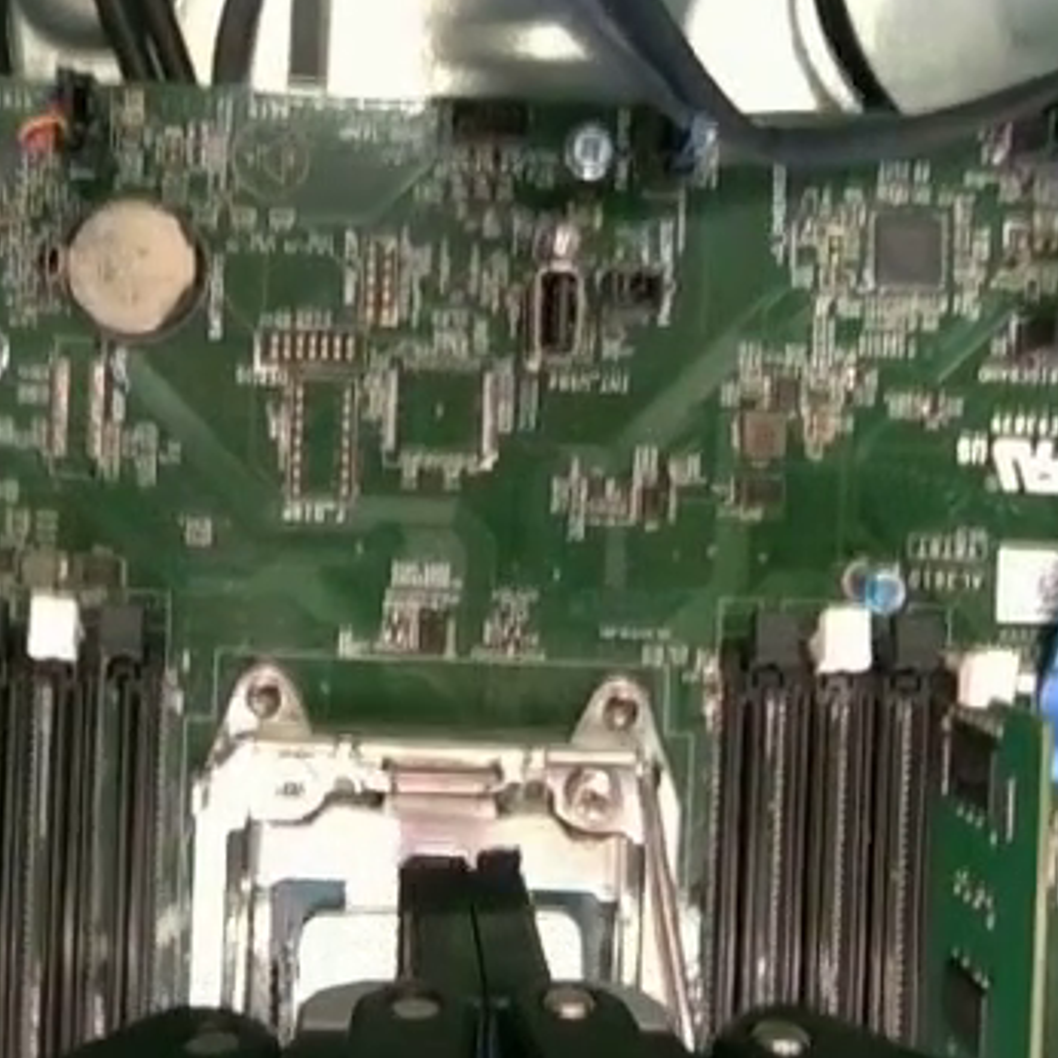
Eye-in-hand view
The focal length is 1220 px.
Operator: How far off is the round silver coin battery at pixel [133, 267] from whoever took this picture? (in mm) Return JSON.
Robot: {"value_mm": 186}
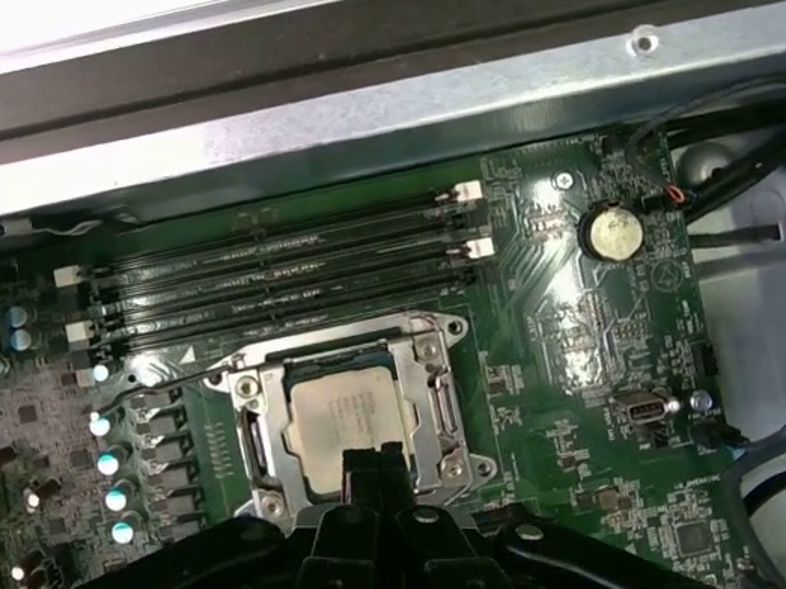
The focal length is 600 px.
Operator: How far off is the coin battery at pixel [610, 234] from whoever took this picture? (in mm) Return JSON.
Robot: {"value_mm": 224}
